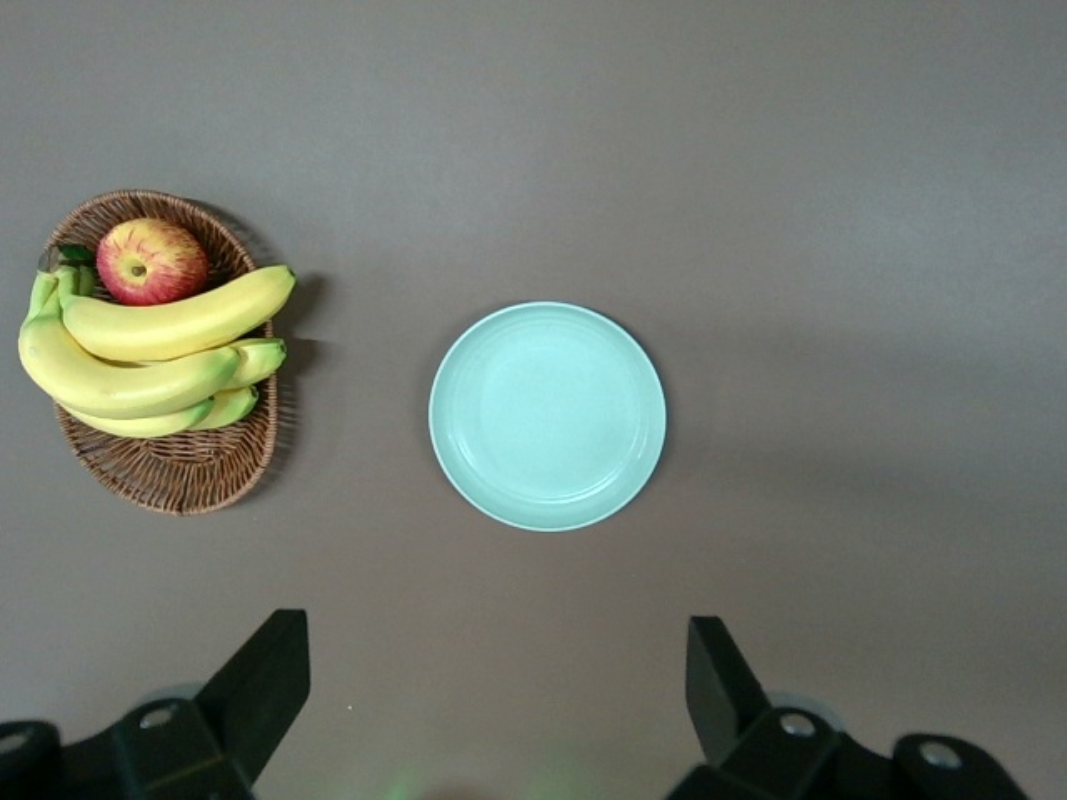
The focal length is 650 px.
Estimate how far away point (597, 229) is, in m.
0.525
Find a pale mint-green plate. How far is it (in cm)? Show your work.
Pixel: (546, 399)
Edge pixels: (429, 416), (664, 416)
Span in the image = 664 - 429 = 235 px
True span ≈ 19.8 cm
Depth = focal length · true span / span in the image = 650 · 19.8 / 235 = 54.8 cm
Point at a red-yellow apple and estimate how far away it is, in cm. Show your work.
Pixel: (150, 259)
Edge pixels: (152, 219), (152, 304)
Span in the image = 304 - 219 = 85 px
True span ≈ 6.4 cm
Depth = focal length · true span / span in the image = 650 · 6.4 / 85 = 48.9 cm
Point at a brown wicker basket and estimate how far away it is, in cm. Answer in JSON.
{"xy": [194, 470], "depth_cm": 59.3}
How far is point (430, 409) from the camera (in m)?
0.545
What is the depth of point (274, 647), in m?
0.131
